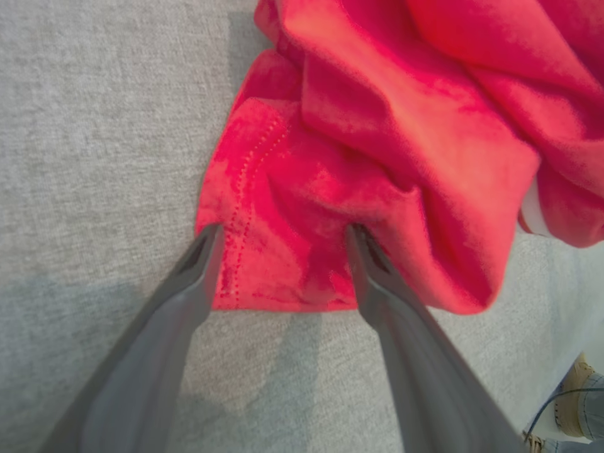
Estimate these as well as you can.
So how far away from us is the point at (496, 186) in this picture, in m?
Around 0.094 m
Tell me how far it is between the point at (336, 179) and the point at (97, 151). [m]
Around 0.071 m
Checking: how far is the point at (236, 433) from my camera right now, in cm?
Around 9.5 cm
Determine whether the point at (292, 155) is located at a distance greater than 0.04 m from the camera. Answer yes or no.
Yes
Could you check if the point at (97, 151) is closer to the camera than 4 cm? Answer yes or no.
No
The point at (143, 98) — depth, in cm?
Around 9.1 cm
